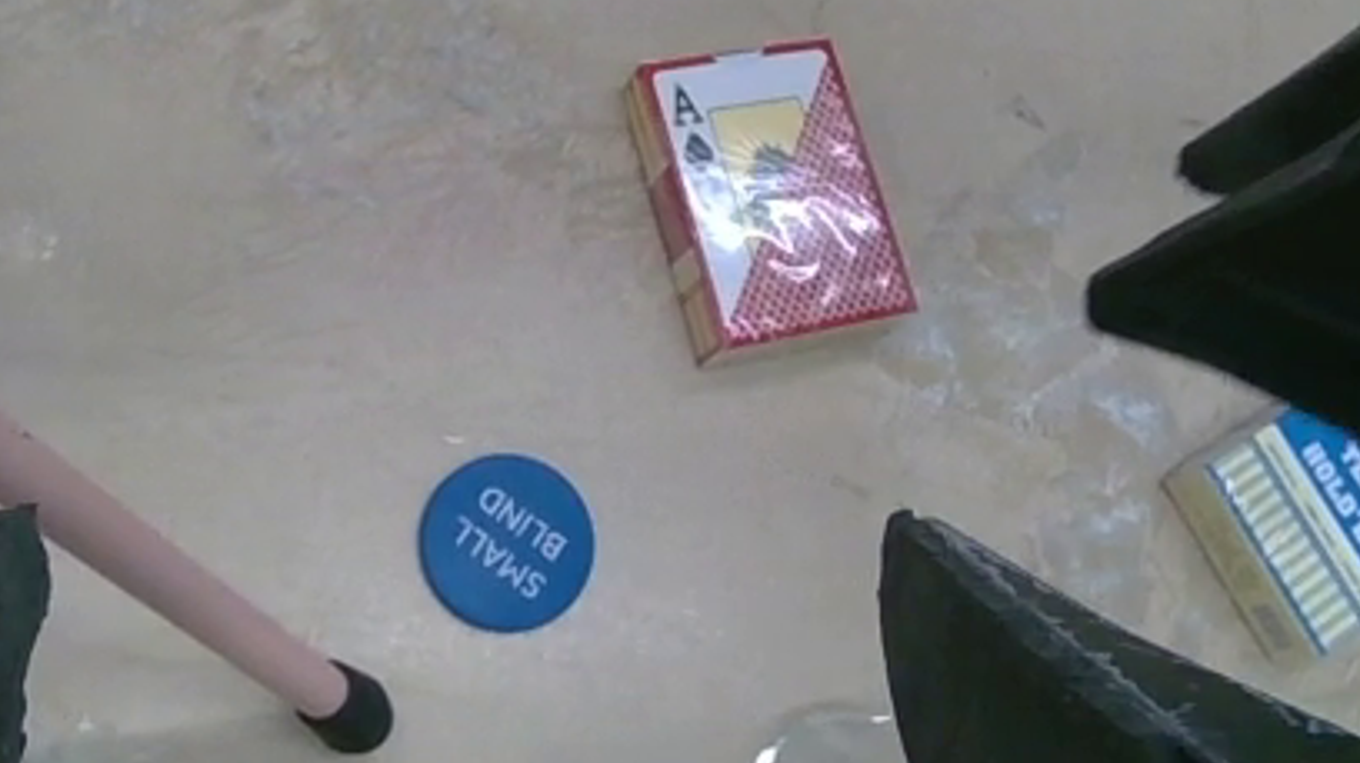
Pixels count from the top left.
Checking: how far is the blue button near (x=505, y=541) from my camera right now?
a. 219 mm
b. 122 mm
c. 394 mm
c. 394 mm
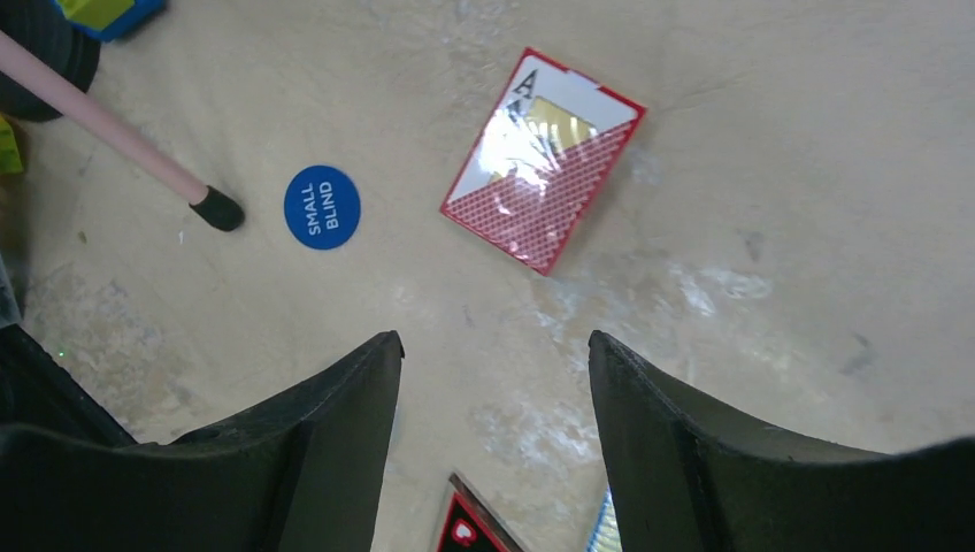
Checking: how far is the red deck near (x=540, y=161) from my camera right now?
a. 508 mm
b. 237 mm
b. 237 mm
